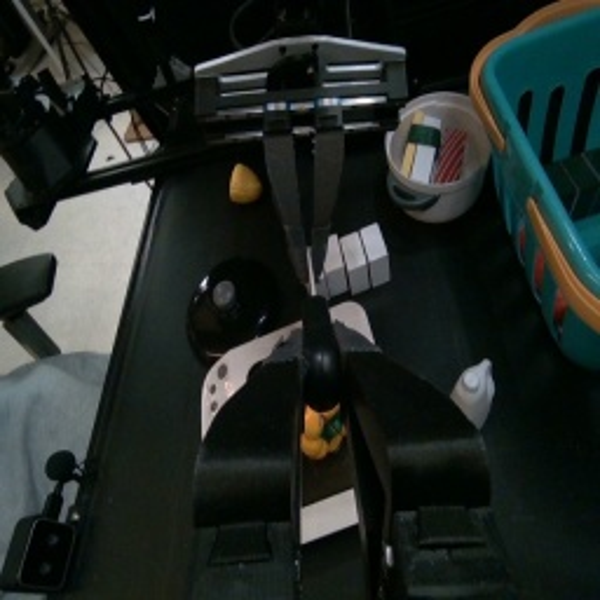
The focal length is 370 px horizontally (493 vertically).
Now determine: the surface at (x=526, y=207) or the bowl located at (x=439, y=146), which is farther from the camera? The bowl located at (x=439, y=146)
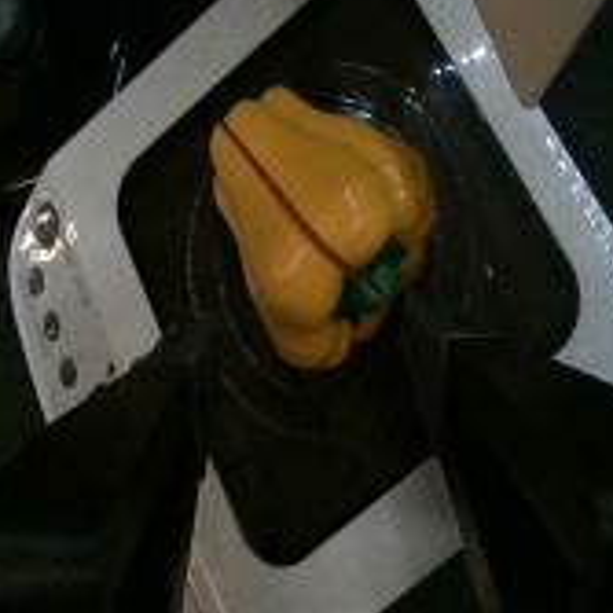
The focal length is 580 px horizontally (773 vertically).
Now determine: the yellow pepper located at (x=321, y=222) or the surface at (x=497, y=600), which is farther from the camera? The yellow pepper located at (x=321, y=222)
